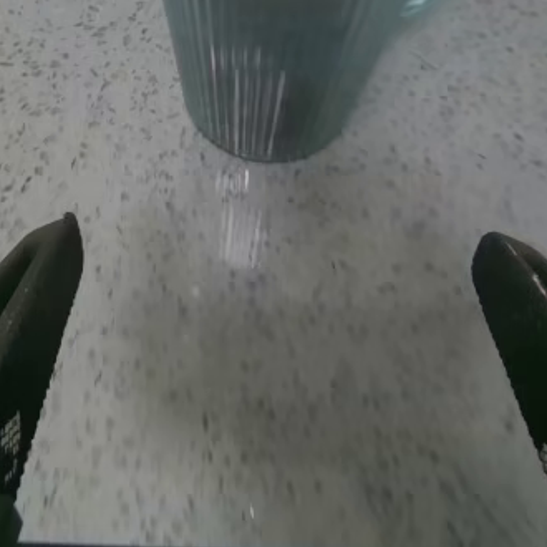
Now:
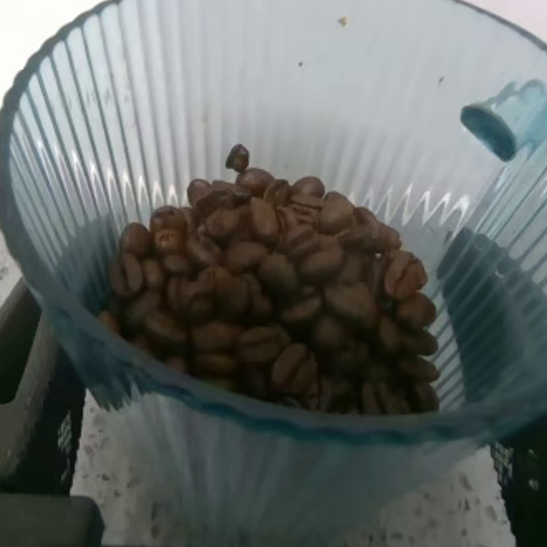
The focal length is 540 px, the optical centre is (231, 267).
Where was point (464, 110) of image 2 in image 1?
out of view
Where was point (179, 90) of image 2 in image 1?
out of view
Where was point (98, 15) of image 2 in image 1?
out of view
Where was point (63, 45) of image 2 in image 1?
out of view
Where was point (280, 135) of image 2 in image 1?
out of view
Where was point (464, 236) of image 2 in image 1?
out of view
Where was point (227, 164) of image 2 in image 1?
out of view
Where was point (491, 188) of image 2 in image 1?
out of view
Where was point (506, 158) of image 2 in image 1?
out of view
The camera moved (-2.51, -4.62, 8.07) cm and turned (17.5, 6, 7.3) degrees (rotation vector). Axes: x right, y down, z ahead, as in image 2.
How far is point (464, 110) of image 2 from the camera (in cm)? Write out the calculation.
Same point in image 1: out of view, so can't triangulate
Depth by eye: about 11.6 cm
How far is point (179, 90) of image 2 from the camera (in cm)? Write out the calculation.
Same point in image 1: out of view, so can't triangulate
Depth by eye: about 12.1 cm
